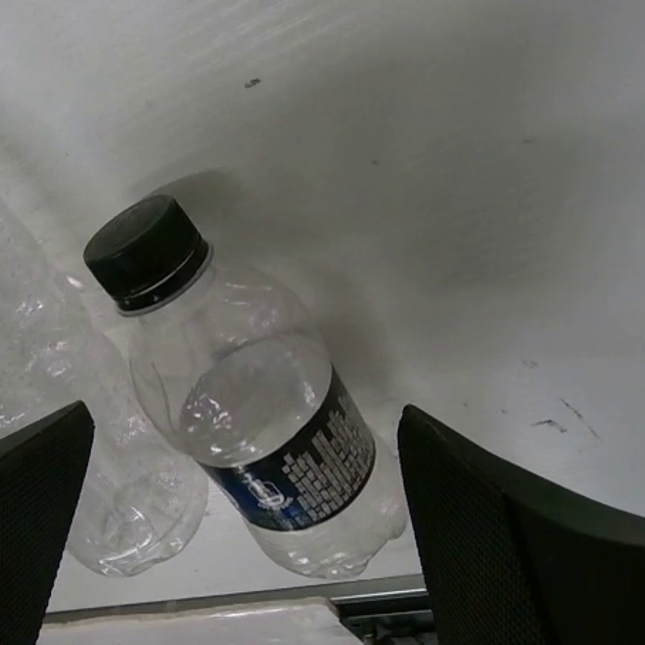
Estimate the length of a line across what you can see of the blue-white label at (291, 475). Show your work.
Real size ~ 5.1 cm
Opposite edges: (241, 513), (363, 422)
Size in the image = sqrt((363 - 241)**2 + (513 - 422)**2) = 152 px
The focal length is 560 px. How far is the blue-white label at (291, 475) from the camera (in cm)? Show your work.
Depth = focal length * real size / size in the image = 560 * 5.1 / 152 = 18.8 cm
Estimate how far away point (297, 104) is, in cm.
14.3
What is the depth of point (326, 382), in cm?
17.0
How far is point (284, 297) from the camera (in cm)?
17.4
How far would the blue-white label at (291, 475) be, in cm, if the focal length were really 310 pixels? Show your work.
Depth = focal length * real size / size in the image = 310 * 5.1 / 152 = 10.4 cm
